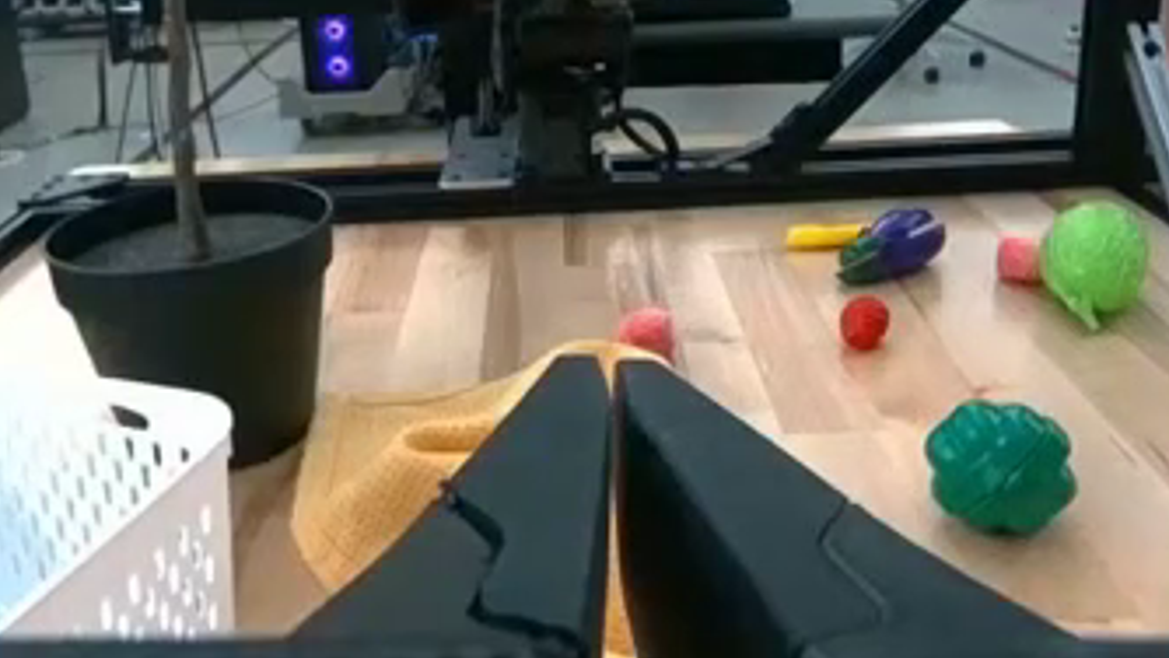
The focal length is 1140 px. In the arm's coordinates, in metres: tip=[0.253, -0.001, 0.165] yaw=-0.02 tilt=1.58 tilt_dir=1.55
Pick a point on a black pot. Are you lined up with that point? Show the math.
Black pot: at (208, 323)
Where the gripper would land if it went straight down: below the picture
Error right in the picture ≈ -0.143 m
Error up in the picture ≈ 0.328 m
Picture right, in the arm's axes = (cos(yaw), sin(yaw)) = (cos(-0.02), sin(-0.02)) = (1.000, -0.020)
Picture up, in the arm's axes = (-sin(yaw), cos(yaw)) = (0.020, 1.000)
Move = error right × picture right + error up × picture up = -0.143 × (1.000, -0.020) + 0.328 × (0.020, 1.000) = (-0.136, 0.331) m
Target = tip + move = (0.253, -0.001) + (-0.136, 0.331) = (0.117, 0.330) m
Length of the move = √((-0.136)² + 0.331²) = 0.358 m
Lined up (within 0.02 m)? 0.358 ≥ 0.02, so no
